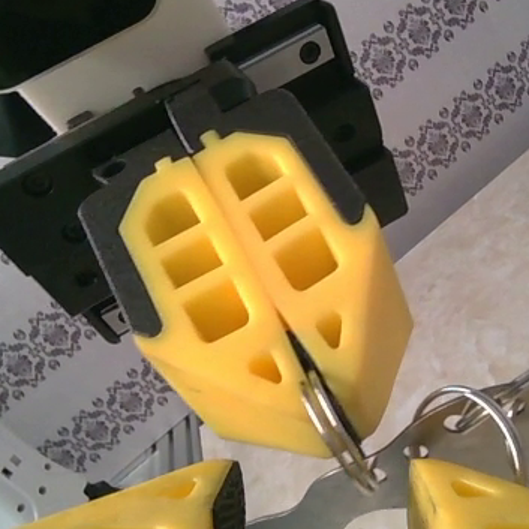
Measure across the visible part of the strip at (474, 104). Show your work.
True size: about 6.0 cm
Endpoints: (463, 91), (491, 125)
Apparent size = sqrt((491 - 463)^2 + (125 - 91)^2) = 44 px
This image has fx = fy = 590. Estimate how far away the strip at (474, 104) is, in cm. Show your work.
Distance = focal length * true size / apparent size = 590 * 6.0 / 44 = 80.5 cm
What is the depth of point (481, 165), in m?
0.81
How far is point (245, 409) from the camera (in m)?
0.11
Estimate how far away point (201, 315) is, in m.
0.11
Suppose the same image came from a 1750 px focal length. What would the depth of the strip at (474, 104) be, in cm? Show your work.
Distance = focal length * true size / apparent size = 1750 * 6.0 / 44 = 238.6 cm
